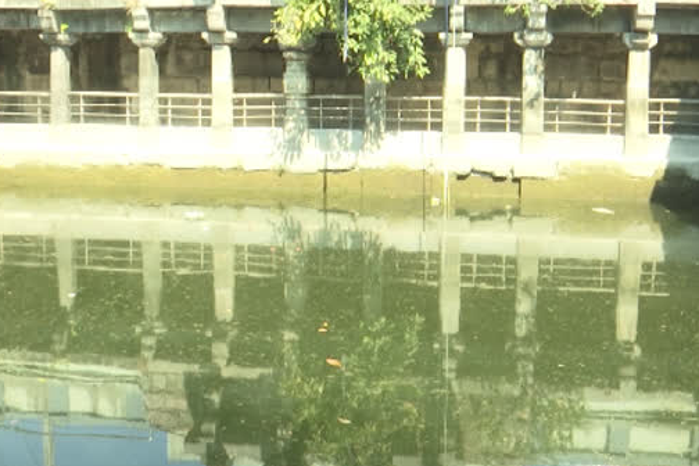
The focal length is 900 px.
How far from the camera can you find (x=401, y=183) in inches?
546

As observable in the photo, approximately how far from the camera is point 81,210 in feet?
42.4

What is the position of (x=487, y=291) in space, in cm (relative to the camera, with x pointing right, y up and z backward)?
(138, -59, -898)

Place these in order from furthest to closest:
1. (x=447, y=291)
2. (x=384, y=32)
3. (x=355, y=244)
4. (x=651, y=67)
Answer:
(x=651, y=67), (x=384, y=32), (x=355, y=244), (x=447, y=291)

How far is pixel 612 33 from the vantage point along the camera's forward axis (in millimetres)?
14956

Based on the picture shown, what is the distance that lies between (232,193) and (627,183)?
6.09 meters

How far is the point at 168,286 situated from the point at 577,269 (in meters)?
4.39

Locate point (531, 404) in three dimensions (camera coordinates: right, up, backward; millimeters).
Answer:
(1262, -1182, -6247)

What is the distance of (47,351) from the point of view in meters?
7.28

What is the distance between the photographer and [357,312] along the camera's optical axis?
27.1 feet

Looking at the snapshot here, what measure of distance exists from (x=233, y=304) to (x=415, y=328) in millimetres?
1780

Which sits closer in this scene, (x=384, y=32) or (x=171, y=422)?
(x=171, y=422)

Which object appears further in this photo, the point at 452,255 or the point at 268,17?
the point at 268,17

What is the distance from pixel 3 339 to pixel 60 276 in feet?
6.29

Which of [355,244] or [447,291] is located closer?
[447,291]

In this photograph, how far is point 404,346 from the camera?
739cm

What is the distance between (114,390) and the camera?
21.5 feet

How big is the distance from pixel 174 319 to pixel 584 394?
3639 mm

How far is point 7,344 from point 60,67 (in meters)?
8.54

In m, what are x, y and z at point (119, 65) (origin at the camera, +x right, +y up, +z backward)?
(-4.49, 3.27, -17.42)

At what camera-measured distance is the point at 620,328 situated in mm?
7860

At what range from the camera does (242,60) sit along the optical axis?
16862 mm

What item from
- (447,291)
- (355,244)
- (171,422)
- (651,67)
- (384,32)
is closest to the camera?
(171,422)
